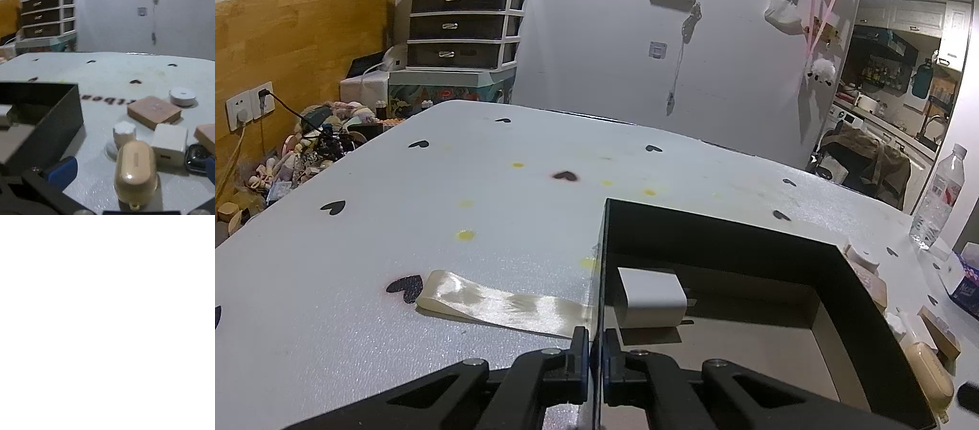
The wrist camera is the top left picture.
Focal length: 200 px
Q: In terms of distance from the camera, does the box @ (x=59, y=115) exceed the beige earbud case @ (x=135, y=174)?
A: Yes
Q: In terms of distance from the camera, does the white round puck @ (x=183, y=97) exceed the white cube charger @ (x=170, y=145)?
A: Yes
Q: In terms of distance from the camera, does the spot at pixel (x=78, y=70) exceed the dark watch @ (x=195, y=157)?
A: Yes
Q: In terms of distance from the camera, does the small white cap @ (x=124, y=134) exceed the spot at pixel (x=159, y=17)?
A: No
Q: In terms of distance from the camera, does the spot at pixel (x=176, y=186) exceed the spot at pixel (x=201, y=57)?
A: No
